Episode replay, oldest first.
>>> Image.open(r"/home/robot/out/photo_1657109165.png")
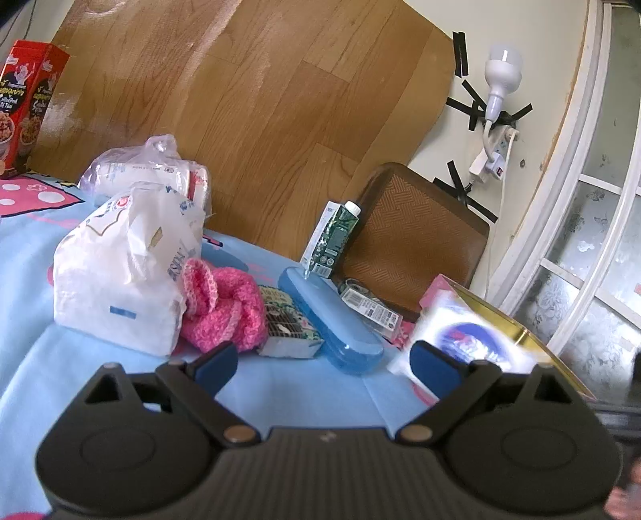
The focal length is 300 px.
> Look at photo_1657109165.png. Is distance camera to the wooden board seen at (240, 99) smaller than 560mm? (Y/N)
Y
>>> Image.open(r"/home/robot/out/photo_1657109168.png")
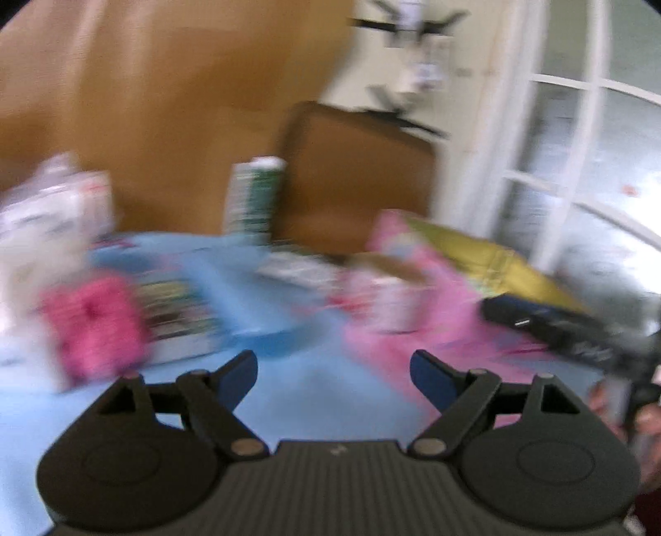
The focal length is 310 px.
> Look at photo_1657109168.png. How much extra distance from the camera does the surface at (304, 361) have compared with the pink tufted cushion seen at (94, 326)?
approximately 90mm
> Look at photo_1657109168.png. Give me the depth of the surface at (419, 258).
approximately 343mm
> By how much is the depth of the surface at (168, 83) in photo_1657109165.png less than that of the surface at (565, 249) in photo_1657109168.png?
132mm
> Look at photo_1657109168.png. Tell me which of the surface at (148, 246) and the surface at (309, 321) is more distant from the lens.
the surface at (148, 246)
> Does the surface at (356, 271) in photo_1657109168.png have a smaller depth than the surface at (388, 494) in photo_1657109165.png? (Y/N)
N
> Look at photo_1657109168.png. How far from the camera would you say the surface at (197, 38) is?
approximately 296mm
